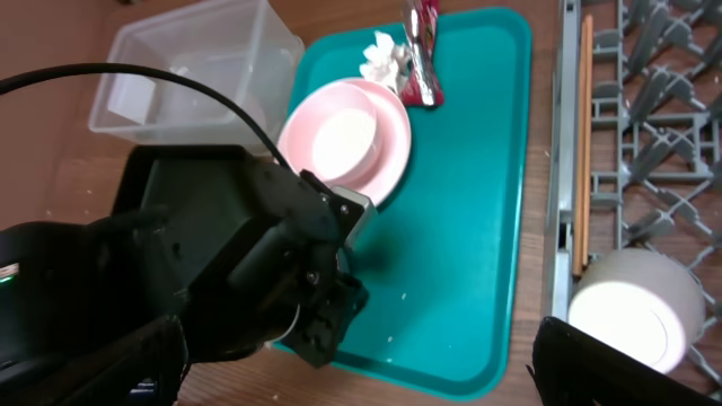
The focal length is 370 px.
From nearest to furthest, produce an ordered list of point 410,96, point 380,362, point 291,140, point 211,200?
point 211,200, point 380,362, point 410,96, point 291,140

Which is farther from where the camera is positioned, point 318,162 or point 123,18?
point 123,18

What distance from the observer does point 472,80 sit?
1.345 feet

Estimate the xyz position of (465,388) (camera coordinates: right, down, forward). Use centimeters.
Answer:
(9.9, 17.2, 33.4)

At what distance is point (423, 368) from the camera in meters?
0.358

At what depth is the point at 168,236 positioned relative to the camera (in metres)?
0.177

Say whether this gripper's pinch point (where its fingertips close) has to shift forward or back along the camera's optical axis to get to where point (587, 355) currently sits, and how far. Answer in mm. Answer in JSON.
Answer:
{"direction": "back", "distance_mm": 21}

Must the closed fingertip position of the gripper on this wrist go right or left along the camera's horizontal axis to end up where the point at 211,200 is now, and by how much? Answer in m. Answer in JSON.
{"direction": "left", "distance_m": 0.067}

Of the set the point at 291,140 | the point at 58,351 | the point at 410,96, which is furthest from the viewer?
the point at 291,140

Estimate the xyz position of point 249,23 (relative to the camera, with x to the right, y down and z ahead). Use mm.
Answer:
(-154, -255, 520)

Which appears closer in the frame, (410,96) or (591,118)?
(591,118)

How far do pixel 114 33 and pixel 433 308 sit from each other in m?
0.924

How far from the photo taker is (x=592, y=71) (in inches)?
13.89

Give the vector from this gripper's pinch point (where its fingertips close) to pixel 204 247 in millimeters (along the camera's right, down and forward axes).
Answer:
(-68, -14, 68)

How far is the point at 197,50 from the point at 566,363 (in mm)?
687

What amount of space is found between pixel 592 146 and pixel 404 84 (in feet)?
0.668

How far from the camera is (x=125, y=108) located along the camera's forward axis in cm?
60.1

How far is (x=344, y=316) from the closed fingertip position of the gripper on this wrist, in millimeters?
177

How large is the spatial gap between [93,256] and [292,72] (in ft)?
1.359

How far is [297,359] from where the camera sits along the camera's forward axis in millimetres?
423

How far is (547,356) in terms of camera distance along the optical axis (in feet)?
0.290

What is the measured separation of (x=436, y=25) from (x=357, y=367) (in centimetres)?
39.4

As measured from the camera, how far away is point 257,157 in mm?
518

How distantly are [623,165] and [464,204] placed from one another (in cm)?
14.1

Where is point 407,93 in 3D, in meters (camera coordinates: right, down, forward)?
(0.057, -0.124, 0.418)

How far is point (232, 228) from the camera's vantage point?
0.157 metres

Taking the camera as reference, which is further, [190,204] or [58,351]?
[190,204]
